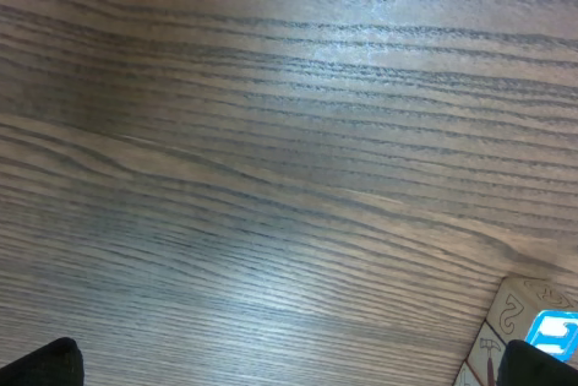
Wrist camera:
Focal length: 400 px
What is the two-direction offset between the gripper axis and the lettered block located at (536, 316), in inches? 4.8 right and 2.1 down
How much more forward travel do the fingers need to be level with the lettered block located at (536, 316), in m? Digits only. 0.081
